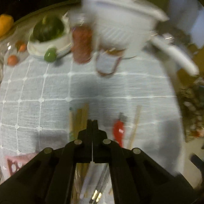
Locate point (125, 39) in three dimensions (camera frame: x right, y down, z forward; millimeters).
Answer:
(48, -117, 153)

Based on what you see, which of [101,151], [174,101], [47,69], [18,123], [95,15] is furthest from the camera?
[174,101]

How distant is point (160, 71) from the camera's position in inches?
11.35

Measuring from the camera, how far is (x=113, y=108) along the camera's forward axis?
0.226 m

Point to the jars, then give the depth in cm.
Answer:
(82, 44), 18.9 cm

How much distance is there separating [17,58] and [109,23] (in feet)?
1.039

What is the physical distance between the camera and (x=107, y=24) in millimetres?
160

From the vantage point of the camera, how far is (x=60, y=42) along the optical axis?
194mm

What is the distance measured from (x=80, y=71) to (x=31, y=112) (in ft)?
0.550

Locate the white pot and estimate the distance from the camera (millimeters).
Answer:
(121, 26), 158 millimeters

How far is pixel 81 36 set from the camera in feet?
0.551

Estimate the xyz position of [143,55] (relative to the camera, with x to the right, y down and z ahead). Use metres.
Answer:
(0.159, -0.169, 0.301)

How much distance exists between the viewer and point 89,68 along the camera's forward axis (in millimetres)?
253

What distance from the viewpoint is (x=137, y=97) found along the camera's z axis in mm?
243

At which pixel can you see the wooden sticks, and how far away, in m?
(80, 116), 0.208 m

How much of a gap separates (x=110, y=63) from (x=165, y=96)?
201 mm

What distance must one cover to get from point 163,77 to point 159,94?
0.255ft

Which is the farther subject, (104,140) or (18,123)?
(18,123)

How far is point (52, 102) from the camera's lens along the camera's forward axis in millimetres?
207
